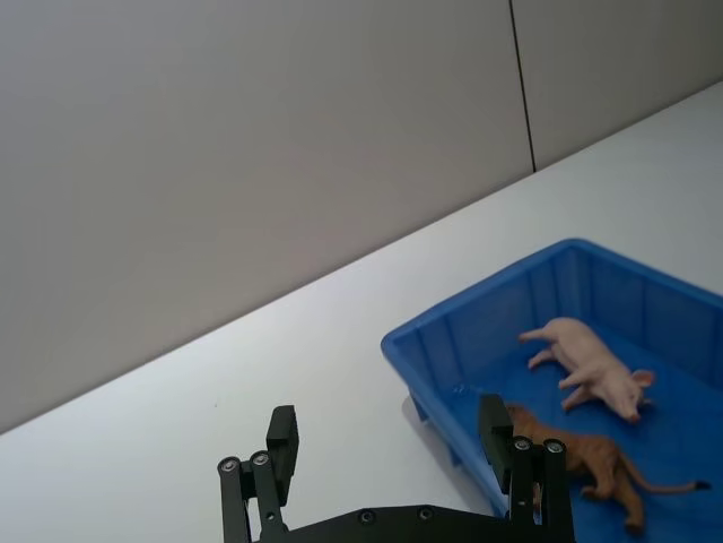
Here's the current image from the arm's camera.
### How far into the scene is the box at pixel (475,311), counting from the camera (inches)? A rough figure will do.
The box at pixel (475,311) sits about 13 inches away.

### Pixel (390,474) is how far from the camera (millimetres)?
About 300 millimetres.

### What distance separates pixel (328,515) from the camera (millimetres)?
Pixel (328,515) sits about 289 millimetres away.

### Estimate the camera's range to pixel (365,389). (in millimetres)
It's about 374 millimetres away.

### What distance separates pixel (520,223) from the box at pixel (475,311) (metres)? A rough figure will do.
Estimated: 0.24 metres.

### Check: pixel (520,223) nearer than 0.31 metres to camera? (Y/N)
N

